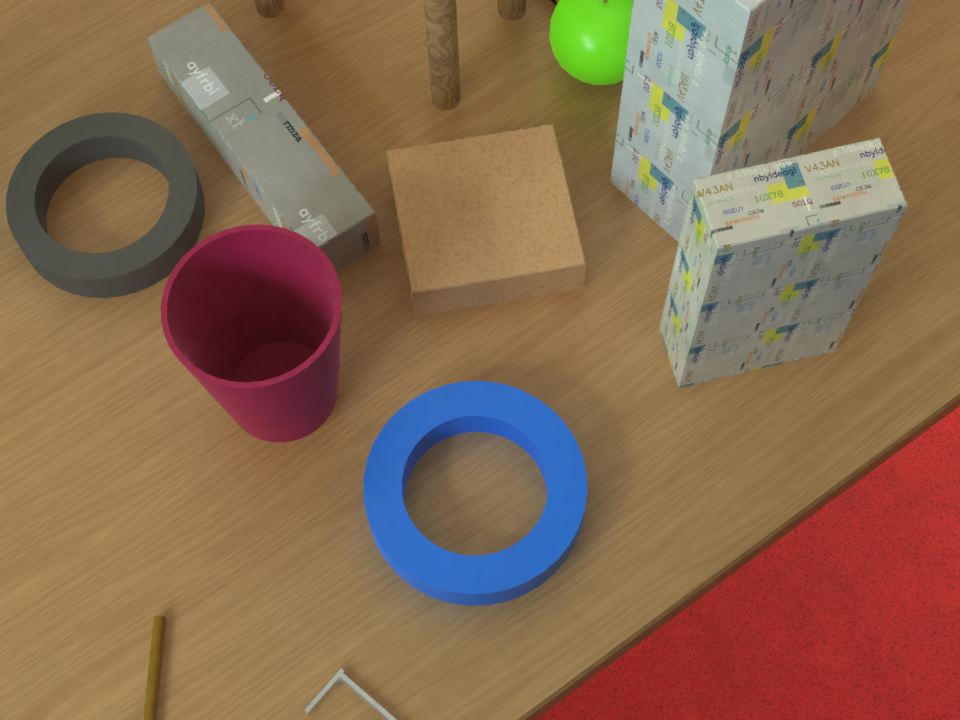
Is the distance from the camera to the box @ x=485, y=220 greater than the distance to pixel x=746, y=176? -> yes
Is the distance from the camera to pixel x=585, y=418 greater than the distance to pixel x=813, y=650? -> no
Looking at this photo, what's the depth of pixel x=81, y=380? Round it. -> approx. 82 centimetres
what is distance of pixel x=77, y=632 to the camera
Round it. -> approx. 76 centimetres
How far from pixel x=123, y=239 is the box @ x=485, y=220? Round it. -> approx. 21 centimetres
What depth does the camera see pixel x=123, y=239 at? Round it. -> approx. 85 centimetres
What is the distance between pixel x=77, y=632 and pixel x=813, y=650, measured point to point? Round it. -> approx. 80 centimetres
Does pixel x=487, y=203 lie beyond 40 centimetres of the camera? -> yes
